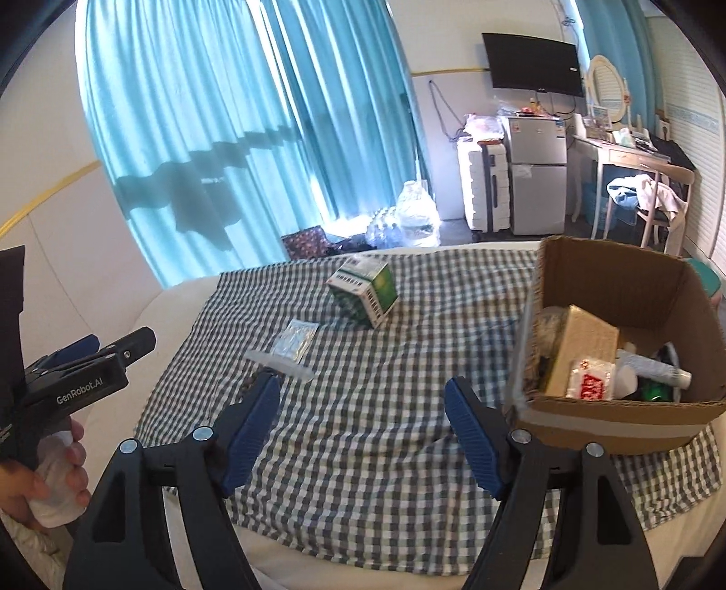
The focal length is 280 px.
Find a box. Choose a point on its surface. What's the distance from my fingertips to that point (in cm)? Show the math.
Where the fingertips would meet: at (365, 382), depth ≈ 12.9 cm
Box: at (364, 287), depth ≈ 42.4 cm
Ahead = object depth − fingertip depth = 42.4 − 12.9 = 29.5 cm
Right of the fingertips ≈ 0.1 cm
Down from the fingertips ≈ -6.3 cm
Distance = √(ahead² + right² + down²) = √(29.5² + 0.1² + (-6.3)²) = 30.2 cm
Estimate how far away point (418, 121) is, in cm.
165.7
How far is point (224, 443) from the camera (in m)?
0.074
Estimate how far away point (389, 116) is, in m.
1.709
